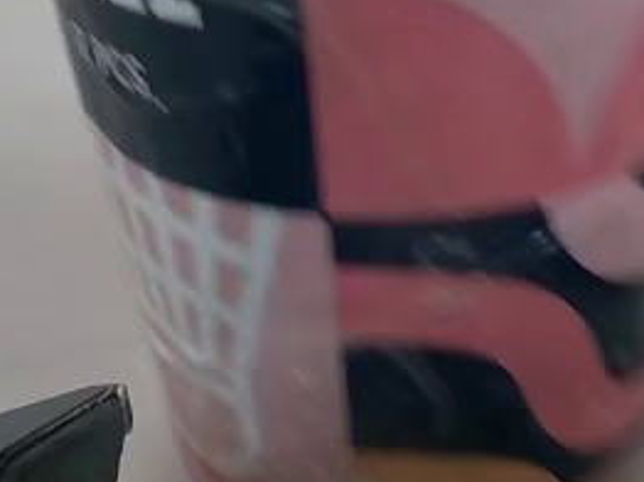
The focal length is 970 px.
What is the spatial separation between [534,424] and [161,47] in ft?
0.185

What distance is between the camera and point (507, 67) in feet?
0.273

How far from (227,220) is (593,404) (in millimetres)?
47

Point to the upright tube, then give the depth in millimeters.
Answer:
[433, 109], 85 millimeters

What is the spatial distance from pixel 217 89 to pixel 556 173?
1.25 inches

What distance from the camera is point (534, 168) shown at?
8.9cm

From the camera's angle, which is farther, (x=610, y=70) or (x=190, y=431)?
(x=190, y=431)

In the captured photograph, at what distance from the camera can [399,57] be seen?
8.3cm

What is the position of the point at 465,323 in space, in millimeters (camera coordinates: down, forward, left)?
(8, 97, -15)

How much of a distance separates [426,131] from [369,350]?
0.083ft

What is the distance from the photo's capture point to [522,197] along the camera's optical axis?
0.296 feet

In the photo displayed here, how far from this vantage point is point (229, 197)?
0.094 meters

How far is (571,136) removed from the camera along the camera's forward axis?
3.46 inches

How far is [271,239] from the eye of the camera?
0.312 ft

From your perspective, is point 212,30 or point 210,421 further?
point 210,421

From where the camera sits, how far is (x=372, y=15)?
0.265 ft

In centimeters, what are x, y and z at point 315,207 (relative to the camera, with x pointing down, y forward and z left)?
(-0.3, 9.2, 0.0)
